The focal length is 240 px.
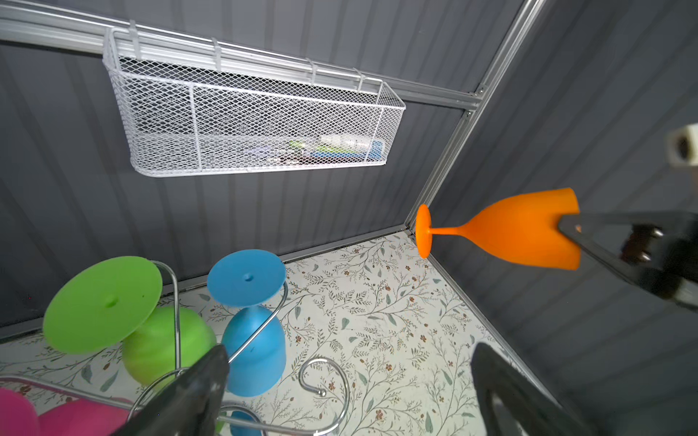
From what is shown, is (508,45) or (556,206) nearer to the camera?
(556,206)

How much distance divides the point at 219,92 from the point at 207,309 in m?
0.450

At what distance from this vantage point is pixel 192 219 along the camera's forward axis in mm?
502

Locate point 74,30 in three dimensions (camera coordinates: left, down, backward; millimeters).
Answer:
(293, -187, -261)

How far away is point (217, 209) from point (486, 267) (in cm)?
76.7

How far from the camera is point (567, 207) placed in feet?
0.834

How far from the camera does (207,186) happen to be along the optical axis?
1.547 ft

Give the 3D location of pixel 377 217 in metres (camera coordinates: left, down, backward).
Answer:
(-0.097, -0.002, -0.859)

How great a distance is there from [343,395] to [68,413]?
0.407m

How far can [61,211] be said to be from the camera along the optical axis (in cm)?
37.7

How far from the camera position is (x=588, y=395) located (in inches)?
23.65

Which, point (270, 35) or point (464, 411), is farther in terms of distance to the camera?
point (464, 411)

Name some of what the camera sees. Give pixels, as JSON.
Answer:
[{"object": "blue glass", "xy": [253, 351]}, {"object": "orange glass", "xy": [517, 230]}]

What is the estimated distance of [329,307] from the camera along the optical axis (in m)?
0.621

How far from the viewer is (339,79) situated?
17.32 inches

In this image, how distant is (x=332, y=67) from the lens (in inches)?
17.05

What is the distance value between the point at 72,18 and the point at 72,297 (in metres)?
0.269

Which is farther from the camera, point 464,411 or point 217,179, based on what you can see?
point 464,411
